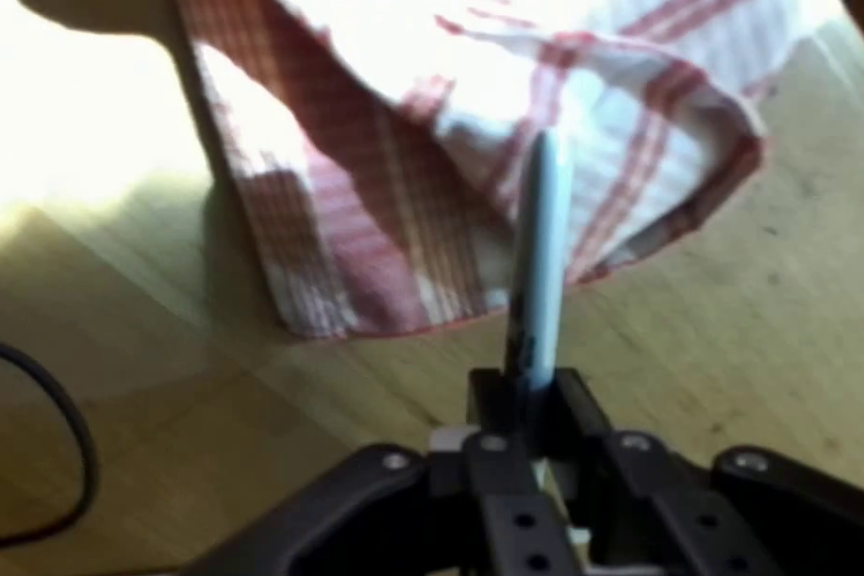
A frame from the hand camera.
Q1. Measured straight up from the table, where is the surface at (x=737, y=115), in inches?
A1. 1.1 inches

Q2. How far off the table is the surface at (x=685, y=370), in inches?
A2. 0.0 inches

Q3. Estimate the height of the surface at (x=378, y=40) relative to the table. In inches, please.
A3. 0.7 inches

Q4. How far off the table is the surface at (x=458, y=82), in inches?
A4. 0.9 inches

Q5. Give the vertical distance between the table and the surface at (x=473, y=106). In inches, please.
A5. 1.0 inches

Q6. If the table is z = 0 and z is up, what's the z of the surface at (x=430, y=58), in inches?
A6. 0.8 inches

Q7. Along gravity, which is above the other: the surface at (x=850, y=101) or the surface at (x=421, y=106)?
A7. the surface at (x=421, y=106)

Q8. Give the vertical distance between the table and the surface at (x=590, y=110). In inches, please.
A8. 1.0 inches

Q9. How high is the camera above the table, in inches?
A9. 7.7 inches

